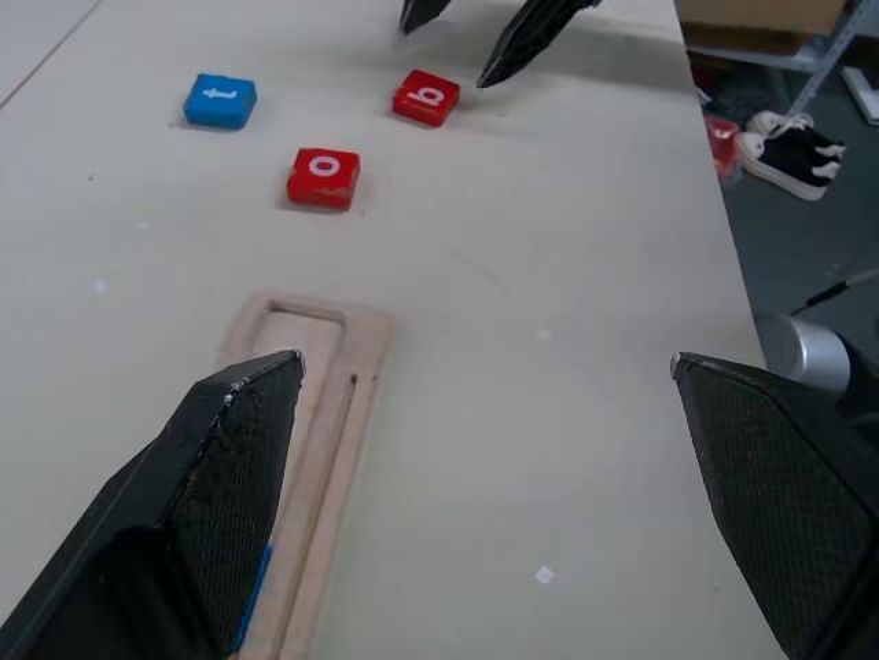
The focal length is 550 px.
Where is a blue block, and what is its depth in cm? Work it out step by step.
Pixel: (221, 102)
Edge pixels: (188, 97), (253, 106)
Size in pixels = √((253 - 188)² + (106 - 97)²) = 66 px
Real size ≈ 3.1 cm
Depth = focal length × real size / size in pixels = 550 × 3.1 / 66 = 25.8 cm
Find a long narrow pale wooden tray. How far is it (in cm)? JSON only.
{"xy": [339, 340], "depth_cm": 20.6}
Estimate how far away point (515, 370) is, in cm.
21.0
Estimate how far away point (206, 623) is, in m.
0.06
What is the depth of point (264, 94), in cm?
28.2
